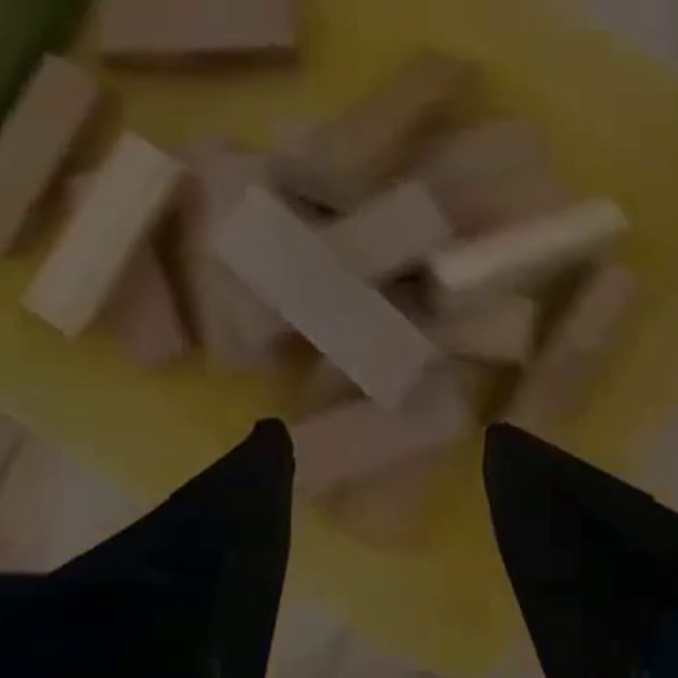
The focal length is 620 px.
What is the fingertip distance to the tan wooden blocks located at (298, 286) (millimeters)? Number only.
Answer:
87
